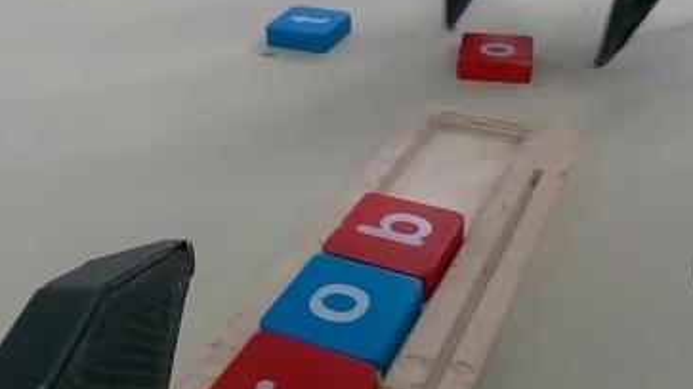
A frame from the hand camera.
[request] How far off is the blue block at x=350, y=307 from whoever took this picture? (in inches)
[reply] 7.4 inches.
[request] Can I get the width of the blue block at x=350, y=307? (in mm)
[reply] About 33 millimeters across.
